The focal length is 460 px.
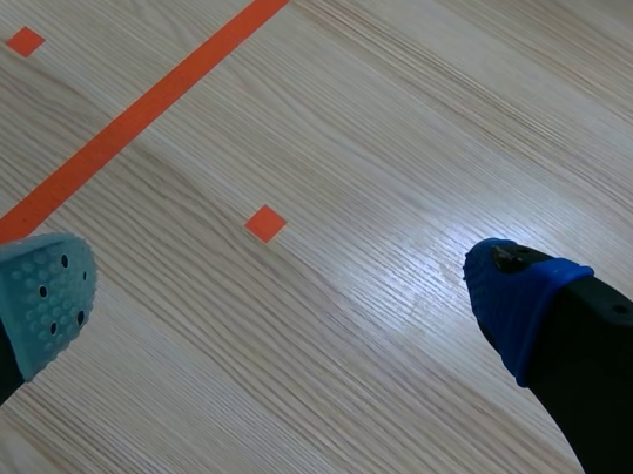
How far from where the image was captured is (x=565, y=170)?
0.344m

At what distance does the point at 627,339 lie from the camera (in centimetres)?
6.7

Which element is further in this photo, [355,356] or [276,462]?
[355,356]

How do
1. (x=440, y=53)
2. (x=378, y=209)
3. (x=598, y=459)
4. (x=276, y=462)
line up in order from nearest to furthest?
(x=598, y=459) < (x=276, y=462) < (x=378, y=209) < (x=440, y=53)

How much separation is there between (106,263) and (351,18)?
0.263 metres

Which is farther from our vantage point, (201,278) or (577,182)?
(577,182)

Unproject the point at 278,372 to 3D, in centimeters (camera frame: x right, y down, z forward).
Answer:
(-2.2, 8.0, 27.1)

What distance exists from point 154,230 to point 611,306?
0.264m

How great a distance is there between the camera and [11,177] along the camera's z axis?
29.0cm

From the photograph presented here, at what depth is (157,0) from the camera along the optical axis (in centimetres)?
35.2

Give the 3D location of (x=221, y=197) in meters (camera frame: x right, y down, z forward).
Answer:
(-0.062, -0.026, 0.304)

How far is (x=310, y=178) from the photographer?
0.316m

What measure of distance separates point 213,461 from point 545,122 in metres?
0.336

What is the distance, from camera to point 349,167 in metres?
0.323

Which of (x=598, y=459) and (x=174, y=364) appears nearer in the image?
(x=598, y=459)

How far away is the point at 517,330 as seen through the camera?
0.093 meters

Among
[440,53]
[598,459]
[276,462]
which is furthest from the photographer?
[440,53]

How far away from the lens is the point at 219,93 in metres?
0.331

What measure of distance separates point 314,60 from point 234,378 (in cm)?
23.7

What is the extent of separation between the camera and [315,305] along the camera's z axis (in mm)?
287

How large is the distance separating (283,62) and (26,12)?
18.9 cm

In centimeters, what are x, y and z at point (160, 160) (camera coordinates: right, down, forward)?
(-10.4, -5.1, 30.7)

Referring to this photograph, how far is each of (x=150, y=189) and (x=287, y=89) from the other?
0.400 feet
